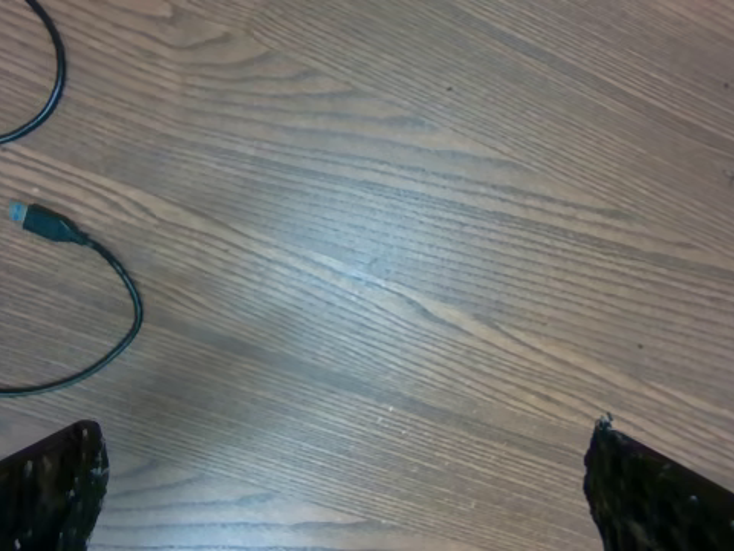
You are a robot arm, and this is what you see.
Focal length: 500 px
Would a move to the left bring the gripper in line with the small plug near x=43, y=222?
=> Yes.
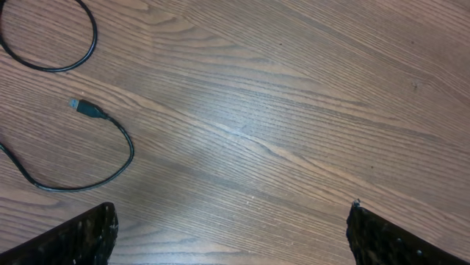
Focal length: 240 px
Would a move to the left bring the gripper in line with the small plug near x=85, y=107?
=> Yes.
